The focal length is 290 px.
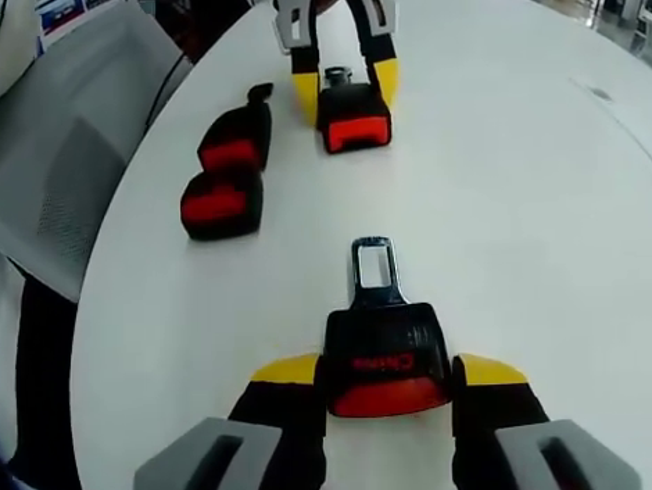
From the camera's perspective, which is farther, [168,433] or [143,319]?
[143,319]

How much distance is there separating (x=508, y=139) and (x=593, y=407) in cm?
22.6

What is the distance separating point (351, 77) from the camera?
28.6cm

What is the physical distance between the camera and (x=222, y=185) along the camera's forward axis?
0.169 metres

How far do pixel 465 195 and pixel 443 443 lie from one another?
15.5 cm

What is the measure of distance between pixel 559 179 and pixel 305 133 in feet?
0.730

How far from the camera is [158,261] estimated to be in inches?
7.35

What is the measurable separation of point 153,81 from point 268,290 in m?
0.413

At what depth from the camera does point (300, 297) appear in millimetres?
158

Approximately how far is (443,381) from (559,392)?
0.077 m

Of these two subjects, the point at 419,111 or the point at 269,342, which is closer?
the point at 269,342

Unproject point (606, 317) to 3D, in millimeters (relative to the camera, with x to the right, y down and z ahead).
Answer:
(168, 48, 113)

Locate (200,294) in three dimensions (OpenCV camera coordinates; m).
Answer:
(-0.078, 0.030, 0.167)

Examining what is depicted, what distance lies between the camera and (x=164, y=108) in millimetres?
339

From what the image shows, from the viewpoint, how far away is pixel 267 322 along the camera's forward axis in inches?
5.98

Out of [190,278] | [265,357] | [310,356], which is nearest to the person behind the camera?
[310,356]

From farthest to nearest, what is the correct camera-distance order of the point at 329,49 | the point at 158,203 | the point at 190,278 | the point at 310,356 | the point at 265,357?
the point at 329,49 > the point at 158,203 > the point at 190,278 > the point at 265,357 > the point at 310,356

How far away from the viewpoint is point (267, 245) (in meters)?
0.181

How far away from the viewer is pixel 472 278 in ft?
0.485

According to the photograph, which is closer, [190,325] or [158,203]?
[190,325]

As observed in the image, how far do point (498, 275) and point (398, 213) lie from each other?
73 millimetres

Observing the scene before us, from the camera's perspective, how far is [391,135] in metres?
0.228

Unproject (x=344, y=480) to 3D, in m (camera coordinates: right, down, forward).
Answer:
(0.003, 0.106, 0.101)
